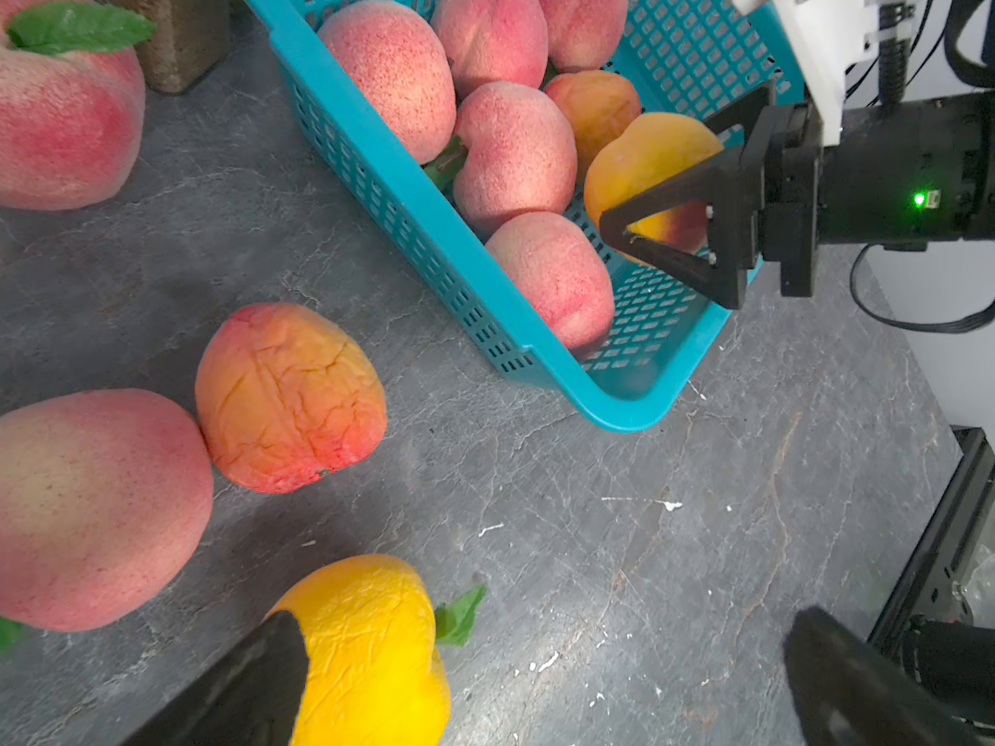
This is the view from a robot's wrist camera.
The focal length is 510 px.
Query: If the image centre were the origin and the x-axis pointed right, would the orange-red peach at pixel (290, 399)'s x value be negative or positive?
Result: Negative
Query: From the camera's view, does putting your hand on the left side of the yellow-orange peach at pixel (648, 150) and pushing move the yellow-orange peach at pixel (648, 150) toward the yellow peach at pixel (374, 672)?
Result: No
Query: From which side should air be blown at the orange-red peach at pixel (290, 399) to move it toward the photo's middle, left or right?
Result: Left
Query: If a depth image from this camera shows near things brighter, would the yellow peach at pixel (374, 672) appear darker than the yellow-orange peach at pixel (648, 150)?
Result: No
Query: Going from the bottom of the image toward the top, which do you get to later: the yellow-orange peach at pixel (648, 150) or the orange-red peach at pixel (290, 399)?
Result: The yellow-orange peach
